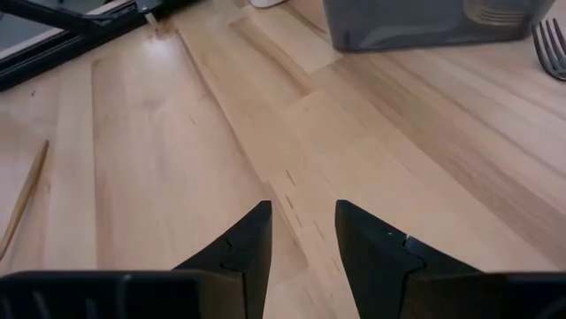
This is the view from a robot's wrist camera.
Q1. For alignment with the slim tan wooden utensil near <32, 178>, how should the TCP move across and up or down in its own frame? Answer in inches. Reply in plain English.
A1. The alignment correction needed for the slim tan wooden utensil near <32, 178> in the end effector's frame is 10.5 in to the left and 2.5 in down.

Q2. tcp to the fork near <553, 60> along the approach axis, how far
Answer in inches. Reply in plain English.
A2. The approach depth from the fingertips to the fork near <553, 60> is about 5.5 in.

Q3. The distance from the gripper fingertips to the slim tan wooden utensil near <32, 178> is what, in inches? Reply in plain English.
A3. From the fingertips, the distance to the slim tan wooden utensil near <32, 178> comes to 12.7 in.

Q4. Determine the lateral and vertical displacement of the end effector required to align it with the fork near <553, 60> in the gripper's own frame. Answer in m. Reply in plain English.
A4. The alignment correction needed for the fork near <553, 60> in the tool frame is 0.201 m to the right and 0.051 m up.

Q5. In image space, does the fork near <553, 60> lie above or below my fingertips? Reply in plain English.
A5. In the shot, the fork near <553, 60> is above the fingertips.

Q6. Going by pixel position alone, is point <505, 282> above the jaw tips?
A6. No.

